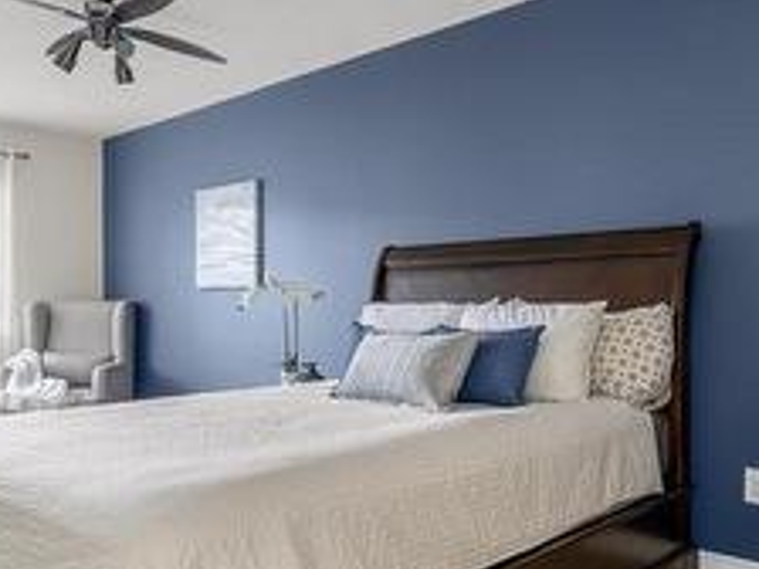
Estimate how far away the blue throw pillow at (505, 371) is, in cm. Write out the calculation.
Edges: (457, 402), (543, 328)
Physical span: about 40.6 cm
Span in the image = sqrt((543 - 457)^2 + (402 - 328)^2) = 113 px
Focal length: about 730 px
Distance from the camera = focal length * physical span / span in the image = 730 * 40.6 / 113 = 262.3 cm
